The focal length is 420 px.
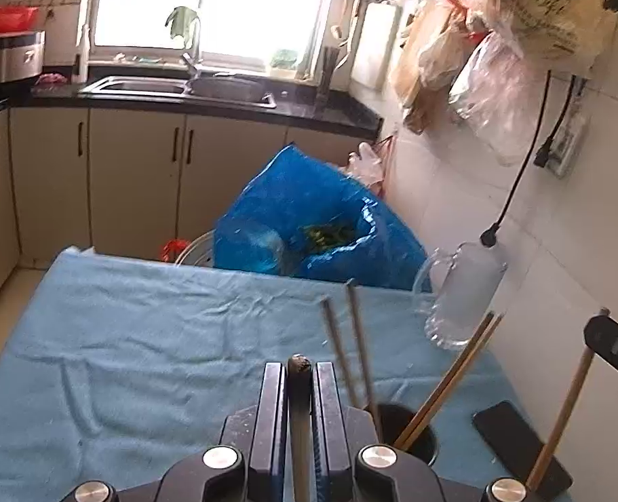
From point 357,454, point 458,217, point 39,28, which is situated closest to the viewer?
point 357,454

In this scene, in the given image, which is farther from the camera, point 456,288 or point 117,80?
point 117,80

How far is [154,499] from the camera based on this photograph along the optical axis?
6.7 centimetres

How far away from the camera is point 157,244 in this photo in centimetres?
163.2

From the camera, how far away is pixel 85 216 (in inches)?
59.72

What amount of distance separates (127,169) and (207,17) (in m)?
0.92

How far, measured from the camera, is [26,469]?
291 mm

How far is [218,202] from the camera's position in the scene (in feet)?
5.19

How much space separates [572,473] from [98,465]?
26.68 inches

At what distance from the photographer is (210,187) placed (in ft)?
5.07

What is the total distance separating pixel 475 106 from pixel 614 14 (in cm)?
33.8

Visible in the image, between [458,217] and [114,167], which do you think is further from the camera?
[114,167]

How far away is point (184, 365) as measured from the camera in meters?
0.47

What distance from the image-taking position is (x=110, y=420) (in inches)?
14.75

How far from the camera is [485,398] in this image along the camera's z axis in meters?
0.53

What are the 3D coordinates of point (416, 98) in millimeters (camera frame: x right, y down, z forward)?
(296, -419, 1065)

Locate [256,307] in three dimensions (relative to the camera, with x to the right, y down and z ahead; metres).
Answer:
(-0.076, 0.082, 0.601)

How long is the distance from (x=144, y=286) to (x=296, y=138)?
1061 mm

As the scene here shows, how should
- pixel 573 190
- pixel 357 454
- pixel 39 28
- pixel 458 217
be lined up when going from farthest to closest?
pixel 39 28 → pixel 458 217 → pixel 573 190 → pixel 357 454

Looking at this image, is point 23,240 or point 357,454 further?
point 23,240

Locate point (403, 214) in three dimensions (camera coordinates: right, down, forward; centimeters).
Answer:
(29.1, -11.3, 126.5)

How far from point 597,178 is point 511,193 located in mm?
209

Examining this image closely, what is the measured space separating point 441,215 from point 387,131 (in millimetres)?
530
